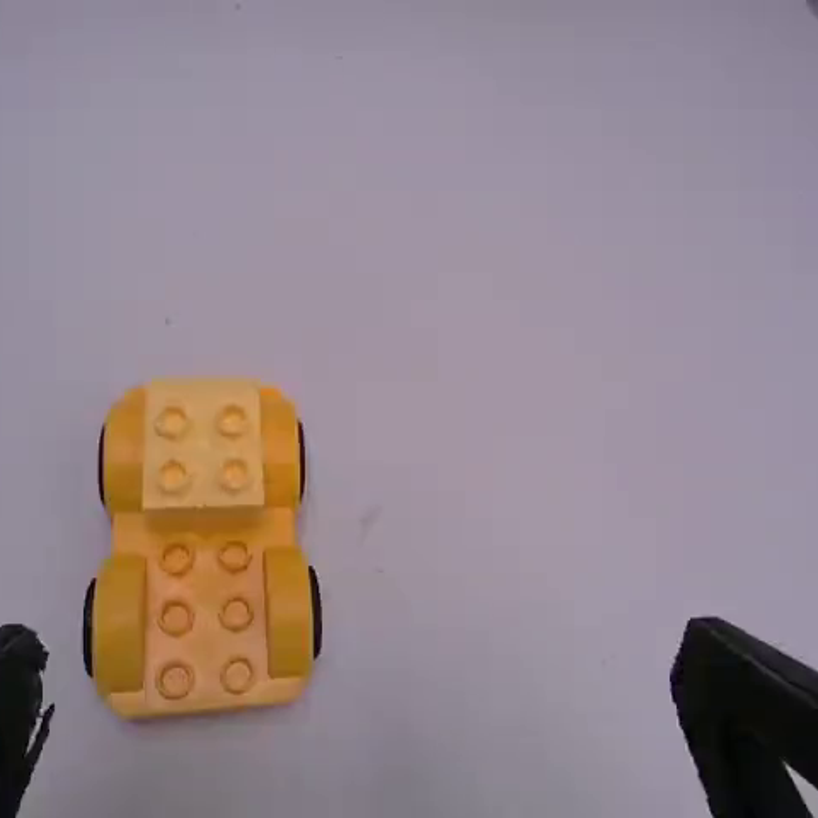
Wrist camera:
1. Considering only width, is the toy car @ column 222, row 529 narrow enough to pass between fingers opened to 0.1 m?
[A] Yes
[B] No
[A] Yes
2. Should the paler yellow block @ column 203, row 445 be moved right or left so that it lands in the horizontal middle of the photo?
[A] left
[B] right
[B] right
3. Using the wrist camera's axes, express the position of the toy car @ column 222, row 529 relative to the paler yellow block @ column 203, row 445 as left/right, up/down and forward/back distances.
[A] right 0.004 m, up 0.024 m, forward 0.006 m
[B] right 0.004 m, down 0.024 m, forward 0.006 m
[B] right 0.004 m, down 0.024 m, forward 0.006 m
